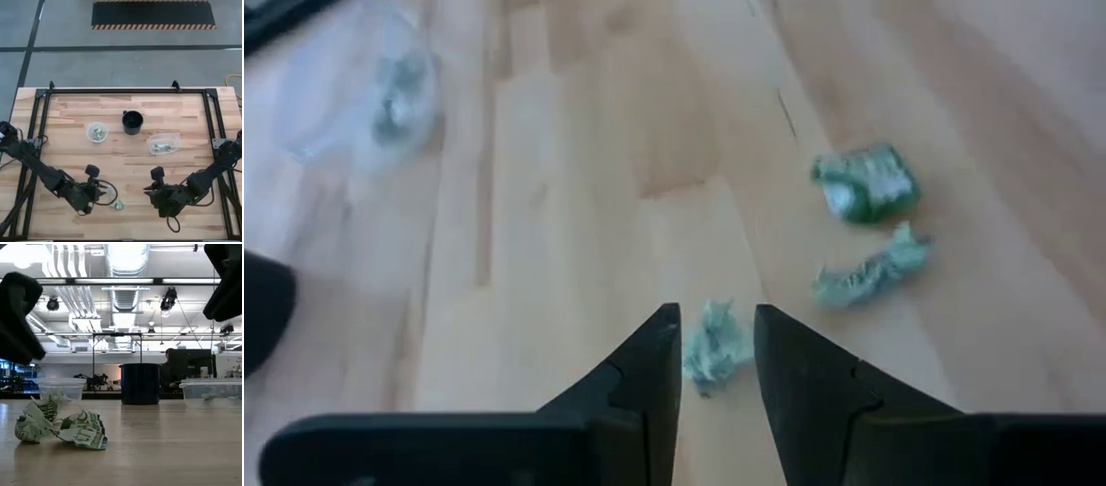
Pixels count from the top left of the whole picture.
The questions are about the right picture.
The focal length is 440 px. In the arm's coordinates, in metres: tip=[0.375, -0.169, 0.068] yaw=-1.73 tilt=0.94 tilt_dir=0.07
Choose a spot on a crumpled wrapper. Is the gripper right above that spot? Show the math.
Crumpled wrapper: pixel (714, 349)
Spot straight below the gripper: (756, 381)
Error right in the image ~ -0.010 m
Error up in the image ~ 0.006 m
Image right, in the arm's axes = (cos(yaw), sin(yaw)) = (cos(-1.73), sin(-1.73)) = (-0.159, -0.987)
Image up, in the arm's axes = (-sin(yaw), cos(yaw)) = (0.987, -0.159)
Move = error right * image right + error up * image up = -0.010 * (-0.159, -0.987) + 0.006 * (0.987, -0.159) = (0.008, 0.009) m
New position = tip + move = (0.375, -0.169) + (0.008, 0.009) = (0.383, -0.160) m
Distance to move = sqrt(0.008**2 + 0.009**2) = 0.012 m
Lined up (within 0.02 m)? 0.012 < 0.02, so yes
